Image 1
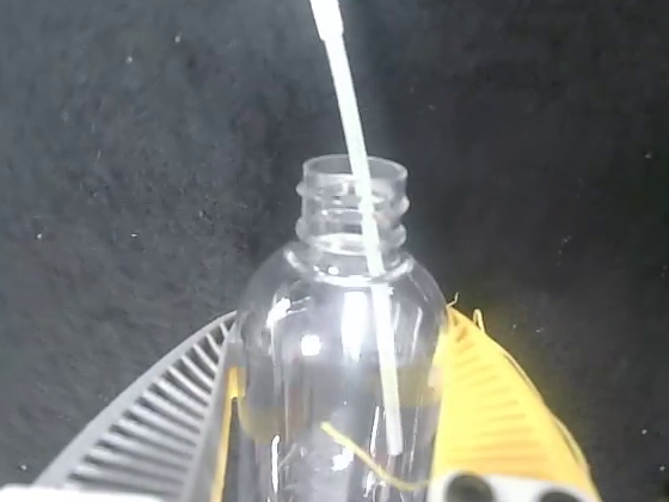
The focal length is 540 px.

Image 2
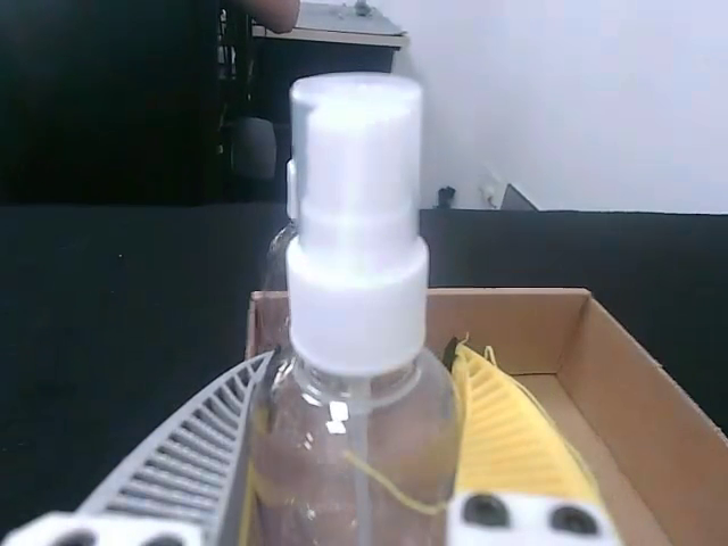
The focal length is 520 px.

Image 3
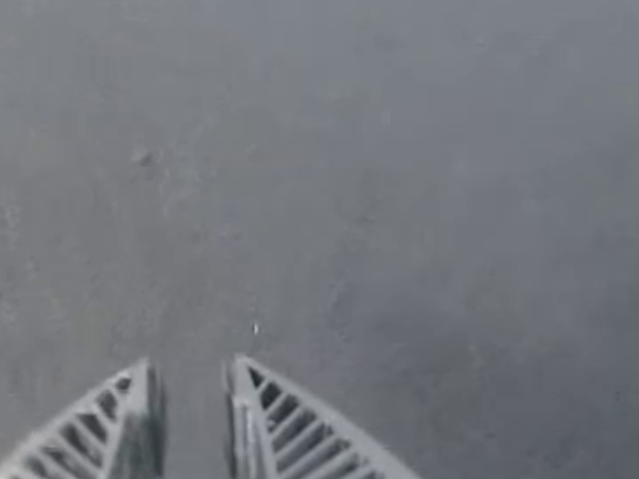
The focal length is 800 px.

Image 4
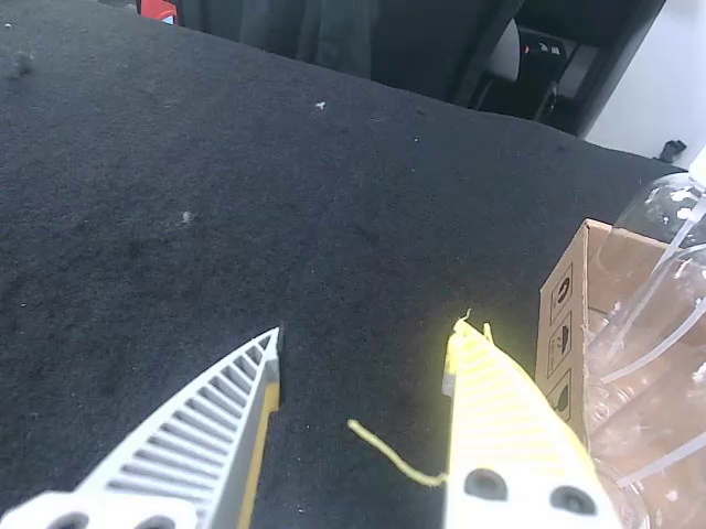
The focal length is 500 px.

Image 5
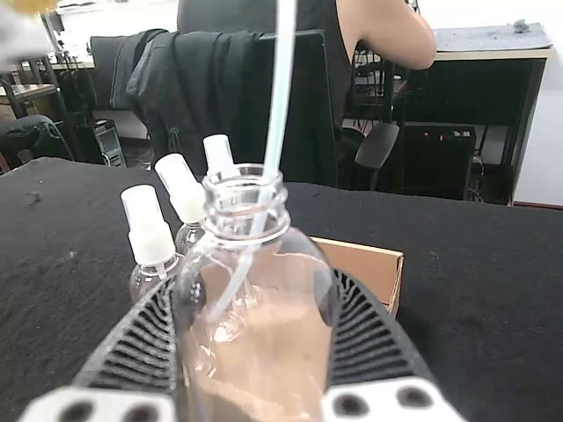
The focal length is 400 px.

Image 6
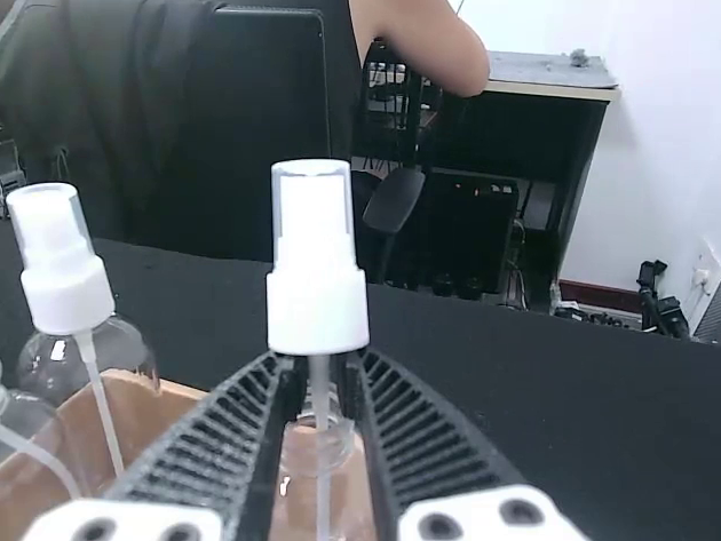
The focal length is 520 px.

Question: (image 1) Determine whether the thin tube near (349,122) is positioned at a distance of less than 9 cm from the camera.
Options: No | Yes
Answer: No

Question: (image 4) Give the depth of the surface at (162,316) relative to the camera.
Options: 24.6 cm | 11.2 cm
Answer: 24.6 cm

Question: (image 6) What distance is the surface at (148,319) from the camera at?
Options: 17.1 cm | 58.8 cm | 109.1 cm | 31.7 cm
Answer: 31.7 cm

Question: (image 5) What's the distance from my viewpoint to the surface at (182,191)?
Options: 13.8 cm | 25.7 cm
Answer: 25.7 cm

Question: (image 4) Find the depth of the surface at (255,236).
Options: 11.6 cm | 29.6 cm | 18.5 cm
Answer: 29.6 cm

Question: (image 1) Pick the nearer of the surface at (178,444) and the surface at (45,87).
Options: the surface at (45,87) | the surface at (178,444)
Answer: the surface at (178,444)

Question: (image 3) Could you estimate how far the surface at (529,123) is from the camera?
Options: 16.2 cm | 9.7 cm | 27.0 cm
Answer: 27.0 cm

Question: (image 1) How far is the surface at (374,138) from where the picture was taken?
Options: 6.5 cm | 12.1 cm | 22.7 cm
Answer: 12.1 cm

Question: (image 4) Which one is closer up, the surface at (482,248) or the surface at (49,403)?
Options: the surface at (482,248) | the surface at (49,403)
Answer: the surface at (49,403)

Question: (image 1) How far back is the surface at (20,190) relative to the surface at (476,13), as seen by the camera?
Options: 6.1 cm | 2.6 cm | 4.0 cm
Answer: 2.6 cm

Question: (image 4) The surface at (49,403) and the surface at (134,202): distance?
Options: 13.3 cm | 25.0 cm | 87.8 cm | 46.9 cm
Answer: 13.3 cm

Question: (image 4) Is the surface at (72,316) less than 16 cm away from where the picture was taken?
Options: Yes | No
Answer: No

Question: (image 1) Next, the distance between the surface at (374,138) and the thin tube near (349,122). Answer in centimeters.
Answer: 0.7 cm

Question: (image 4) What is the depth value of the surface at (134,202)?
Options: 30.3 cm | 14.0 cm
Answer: 30.3 cm

